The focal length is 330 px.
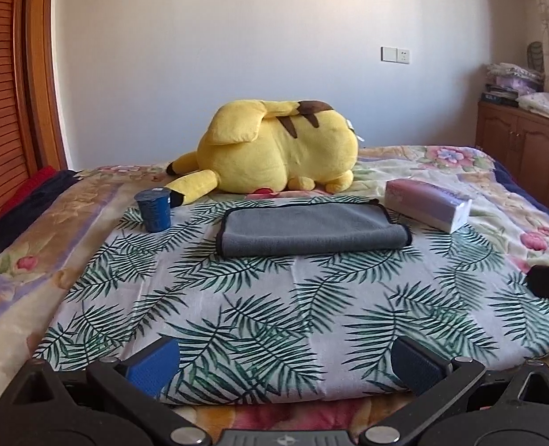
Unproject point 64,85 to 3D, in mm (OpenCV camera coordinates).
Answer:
(-1236, -856, 1540)

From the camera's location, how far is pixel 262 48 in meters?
1.578

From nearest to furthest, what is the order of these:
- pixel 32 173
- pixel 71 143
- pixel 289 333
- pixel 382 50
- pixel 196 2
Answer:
pixel 289 333
pixel 32 173
pixel 196 2
pixel 382 50
pixel 71 143

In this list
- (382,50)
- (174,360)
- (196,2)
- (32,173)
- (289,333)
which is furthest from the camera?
(382,50)

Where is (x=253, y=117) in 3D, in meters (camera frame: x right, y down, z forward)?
(-0.049, -0.245, 0.732)

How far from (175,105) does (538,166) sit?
1920 mm

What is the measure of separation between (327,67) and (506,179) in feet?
3.640

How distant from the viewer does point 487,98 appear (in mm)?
1587

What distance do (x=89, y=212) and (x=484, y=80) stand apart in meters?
2.141

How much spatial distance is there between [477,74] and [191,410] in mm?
2178

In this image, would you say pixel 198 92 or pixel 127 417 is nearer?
pixel 127 417

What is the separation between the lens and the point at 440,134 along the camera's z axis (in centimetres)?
177.2

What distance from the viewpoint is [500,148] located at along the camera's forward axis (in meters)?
1.530

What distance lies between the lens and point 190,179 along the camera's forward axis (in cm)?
70.2

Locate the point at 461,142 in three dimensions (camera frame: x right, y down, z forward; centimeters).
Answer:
(115.5, -53.7, 178.9)

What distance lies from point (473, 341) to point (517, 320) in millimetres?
92

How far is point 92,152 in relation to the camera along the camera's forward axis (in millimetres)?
1749

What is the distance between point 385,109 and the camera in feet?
5.657

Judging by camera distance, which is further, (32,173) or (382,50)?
(382,50)

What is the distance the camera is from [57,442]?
45 millimetres

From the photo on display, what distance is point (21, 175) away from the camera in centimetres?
72.4

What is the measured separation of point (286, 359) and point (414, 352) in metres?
0.207
